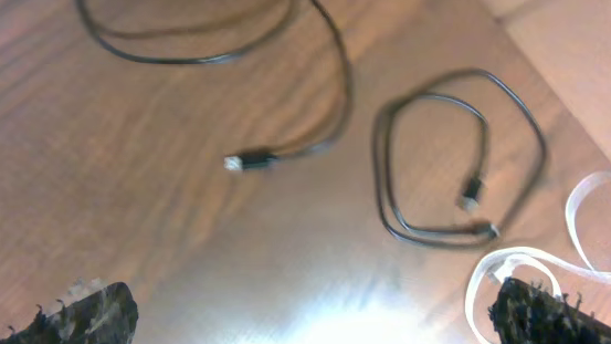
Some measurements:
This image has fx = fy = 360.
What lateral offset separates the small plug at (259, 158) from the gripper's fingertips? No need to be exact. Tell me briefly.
Estimate: 2 inches to the left.
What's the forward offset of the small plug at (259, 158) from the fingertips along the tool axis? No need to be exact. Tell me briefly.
The small plug at (259, 158): 10 inches.
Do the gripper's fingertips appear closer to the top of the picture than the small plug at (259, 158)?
No.
